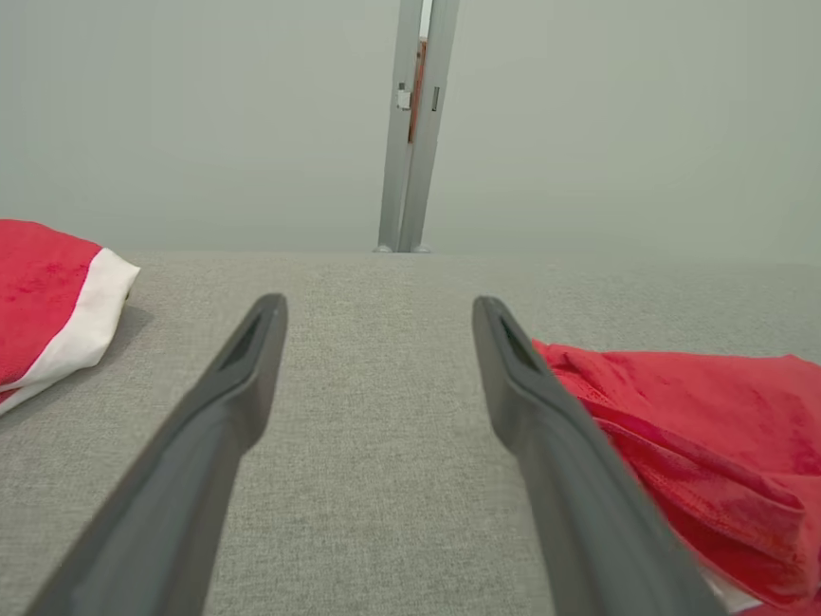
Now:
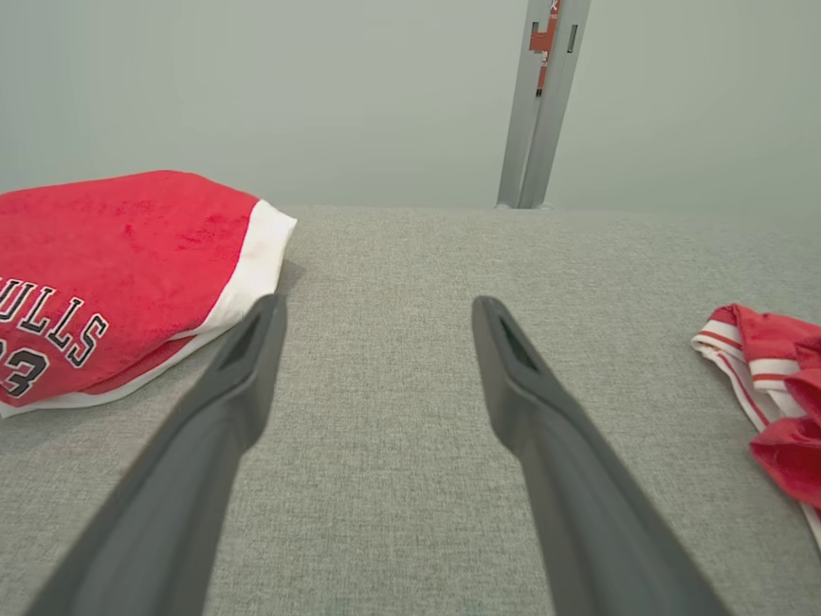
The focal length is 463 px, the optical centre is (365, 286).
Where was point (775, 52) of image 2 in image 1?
[605, 115]
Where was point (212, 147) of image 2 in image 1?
[89, 189]
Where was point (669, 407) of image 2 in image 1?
[470, 432]
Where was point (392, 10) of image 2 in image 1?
[268, 66]
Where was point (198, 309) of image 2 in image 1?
[20, 362]
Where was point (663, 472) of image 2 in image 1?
[455, 492]
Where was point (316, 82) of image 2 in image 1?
[196, 128]
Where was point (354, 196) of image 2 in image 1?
[239, 239]
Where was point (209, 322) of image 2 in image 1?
[32, 374]
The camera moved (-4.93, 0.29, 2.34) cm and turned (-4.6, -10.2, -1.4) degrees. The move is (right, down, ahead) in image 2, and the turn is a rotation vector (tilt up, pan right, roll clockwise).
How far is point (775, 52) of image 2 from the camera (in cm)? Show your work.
In image 1: (605, 115)
Lens distortion: too large to triangulate
Estimated depth ≈ 60.6 cm
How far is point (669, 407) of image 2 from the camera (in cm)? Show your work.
In image 1: (470, 432)
Lens distortion: small
Corrected for the turn = (470, 432) rotated by (4.6, 10.2, 1.4) degrees = (554, 403)
Disparity in x = 554 - 669 = -115 px
Pixels from centre = 554 - 365 = 189 px
Depth = (focal length · move right - pixels from centre · move ahead) / disparity = (463 · (-4.93) - 189 · 2.34) / (-115) = (-2282.59 - 442.26) / (-115) = -2724.85 / (-115) = 23.7 cm
